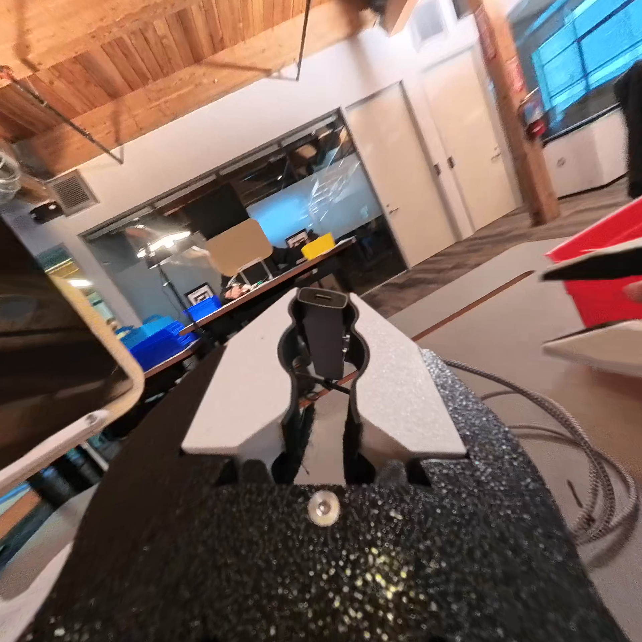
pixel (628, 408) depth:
8 inches
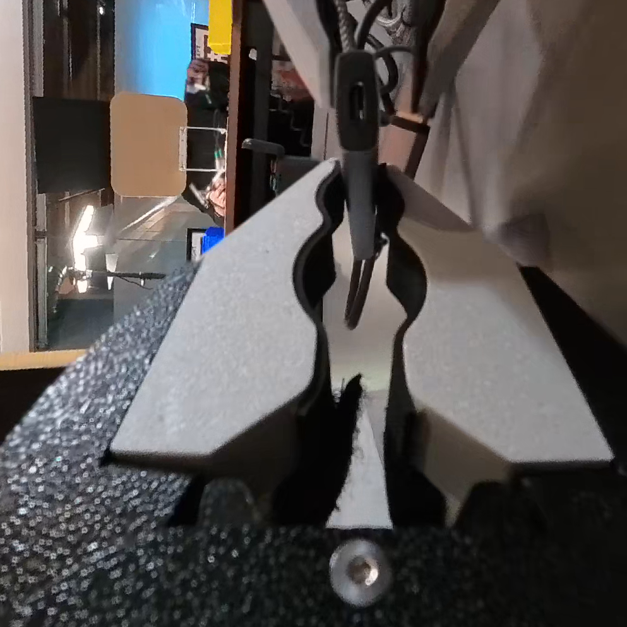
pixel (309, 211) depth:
4 inches
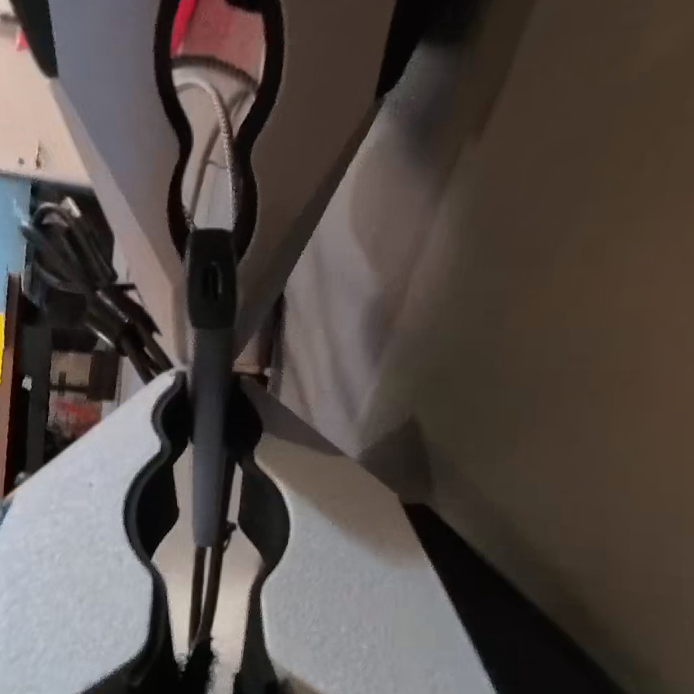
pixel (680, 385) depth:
3 inches
